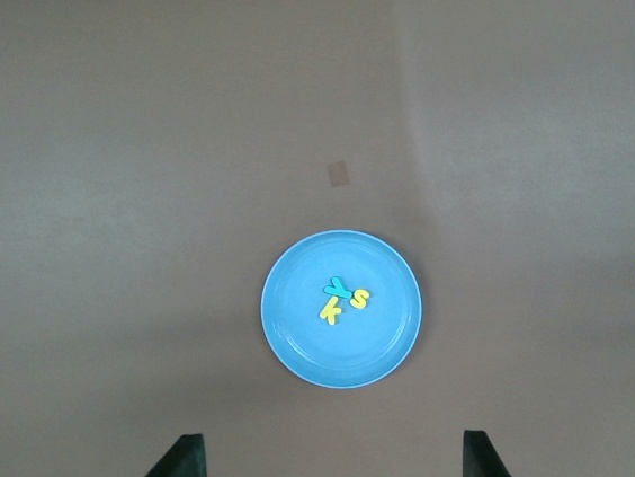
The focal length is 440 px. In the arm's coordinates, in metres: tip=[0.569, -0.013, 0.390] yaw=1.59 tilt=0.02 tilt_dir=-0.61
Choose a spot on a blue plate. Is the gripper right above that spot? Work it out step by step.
Blue plate: at (305, 339)
Spot straight below the gripper: (360, 291)
Error right in the picture: about -0.071 m
Error up in the picture: about -0.060 m
Picture right, in the arm's axes = (cos(yaw), sin(yaw)) = (cos(1.59), sin(1.59)) = (-0.019, 1.000)
Picture up, in the arm's axes = (-sin(yaw), cos(yaw)) = (-1.000, -0.019)
Move = error right * picture right + error up * picture up = -0.071 * (-0.019, 1.000) + (-0.060) * (-1.000, -0.019) = (0.061, -0.070) m
Target = tip + move = (0.569, -0.013) + (0.061, -0.070) = (0.630, -0.083) m
Distance to move = sqrt(0.061^2 + (-0.070)^2) = 0.093 m
Lined up (within 0.02 m)? 0.093 >= 0.02, so no
